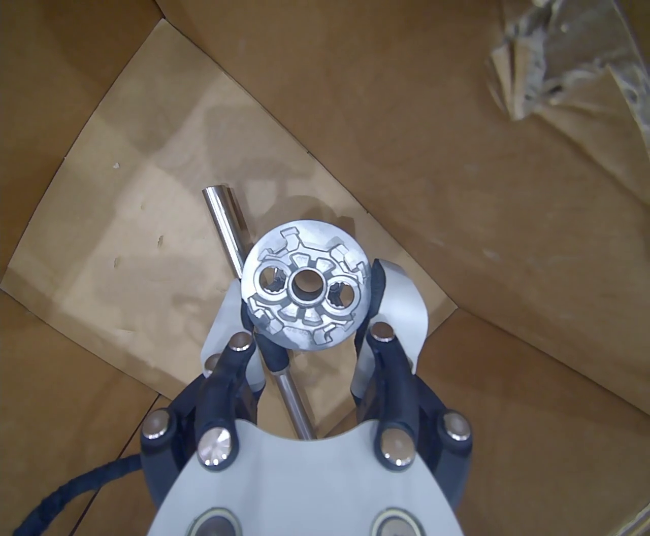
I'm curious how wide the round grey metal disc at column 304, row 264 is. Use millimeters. 56
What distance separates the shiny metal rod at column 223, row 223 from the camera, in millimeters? 148
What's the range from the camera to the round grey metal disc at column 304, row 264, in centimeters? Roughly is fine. 11
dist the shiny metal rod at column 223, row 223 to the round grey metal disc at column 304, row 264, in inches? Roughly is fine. 3
